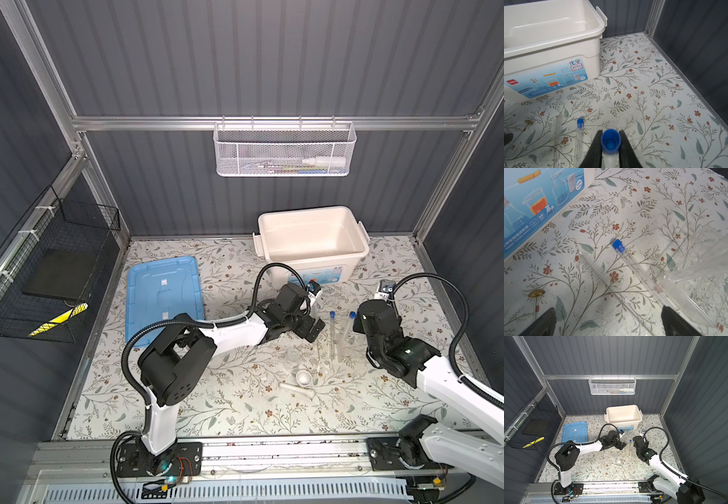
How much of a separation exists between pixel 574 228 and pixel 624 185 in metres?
0.155

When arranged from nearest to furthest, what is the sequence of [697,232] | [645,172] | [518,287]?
[518,287] < [697,232] < [645,172]

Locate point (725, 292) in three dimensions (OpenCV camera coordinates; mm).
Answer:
(188, 65, 201)

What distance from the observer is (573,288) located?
0.163 meters

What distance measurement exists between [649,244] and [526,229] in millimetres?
203

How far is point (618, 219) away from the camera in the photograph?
0.220 metres

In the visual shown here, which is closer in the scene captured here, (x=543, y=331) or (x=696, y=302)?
(x=543, y=331)

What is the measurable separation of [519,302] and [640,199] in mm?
279

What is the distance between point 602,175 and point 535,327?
0.945 feet

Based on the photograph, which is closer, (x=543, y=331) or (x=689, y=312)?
(x=543, y=331)

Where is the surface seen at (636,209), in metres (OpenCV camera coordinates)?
(0.044, -0.086, 0.236)

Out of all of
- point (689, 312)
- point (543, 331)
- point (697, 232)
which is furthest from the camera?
point (697, 232)

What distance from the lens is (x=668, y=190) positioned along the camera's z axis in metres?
0.272

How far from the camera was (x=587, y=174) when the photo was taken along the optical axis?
7.89 inches

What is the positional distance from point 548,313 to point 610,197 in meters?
0.224

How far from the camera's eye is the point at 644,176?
27.6cm

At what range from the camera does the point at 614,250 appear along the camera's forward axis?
19.5cm

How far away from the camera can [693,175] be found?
12.06 inches

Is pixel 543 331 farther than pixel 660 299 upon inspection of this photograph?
No

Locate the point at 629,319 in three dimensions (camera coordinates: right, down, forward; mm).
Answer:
(19, 92, 162)

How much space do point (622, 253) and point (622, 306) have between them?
79 millimetres

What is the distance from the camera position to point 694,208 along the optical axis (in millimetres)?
263

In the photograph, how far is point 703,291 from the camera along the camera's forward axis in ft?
0.637
